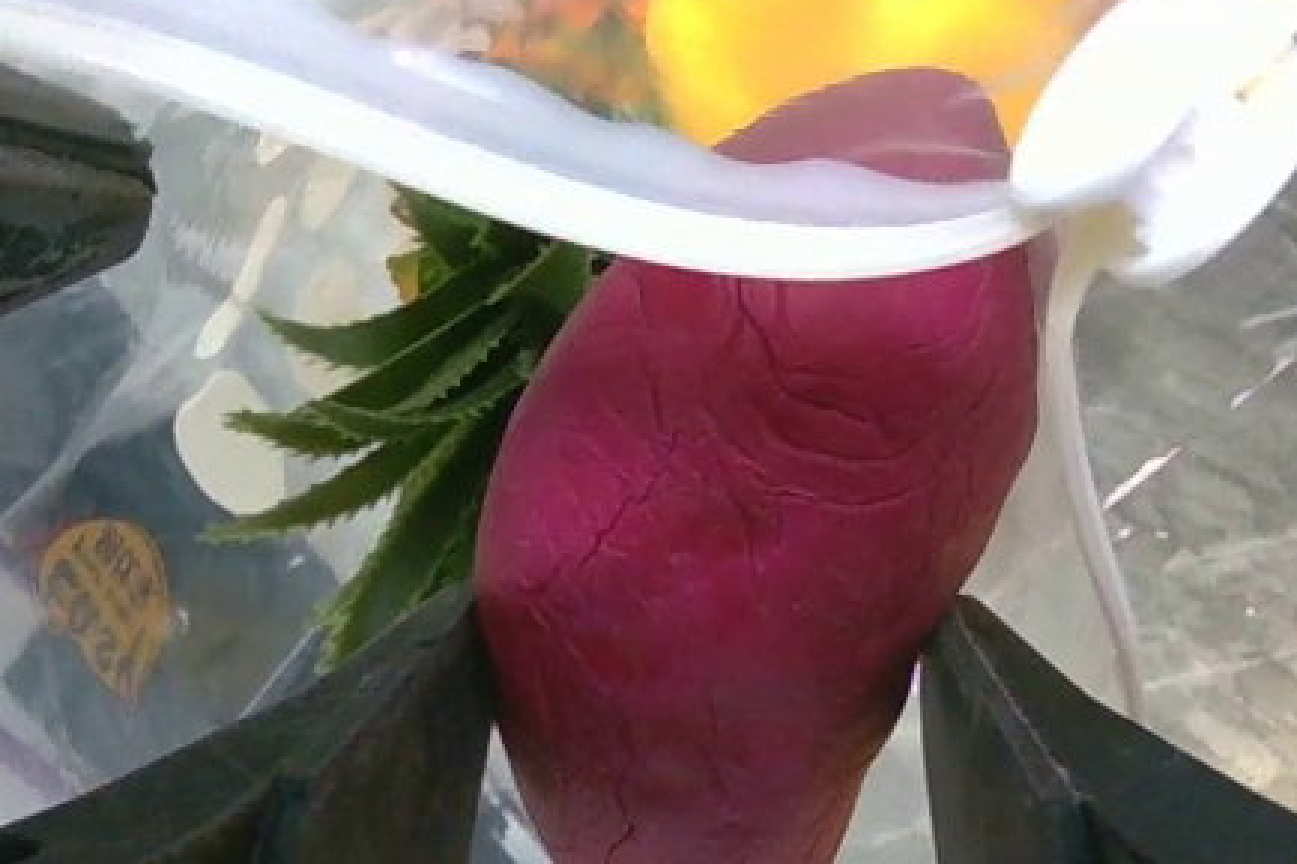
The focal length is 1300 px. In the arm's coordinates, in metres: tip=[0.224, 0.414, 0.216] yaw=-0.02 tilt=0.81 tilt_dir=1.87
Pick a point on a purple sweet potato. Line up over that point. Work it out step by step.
Purple sweet potato: pixel (772, 429)
Where the gripper would land: (714, 614)
Error right in the picture: about 0.016 m
Error up in the picture: about 0.024 m
Picture right, in the arm's axes = (cos(yaw), sin(yaw)) = (cos(-0.02), sin(-0.02)) = (1.000, -0.020)
Picture up, in the arm's axes = (-sin(yaw), cos(yaw)) = (0.020, 1.000)
Move = error right * picture right + error up * picture up = 0.016 * (1.000, -0.020) + 0.024 * (0.020, 1.000) = (0.016, 0.024) m
Target = tip + move = (0.224, 0.414) + (0.016, 0.024) = (0.240, 0.438) m
Length of the move = sqrt(0.016^2 + 0.024^2) = 0.029 m
Lined up before the move (within 0.02 m)? 0.029 >= 0.02, so no
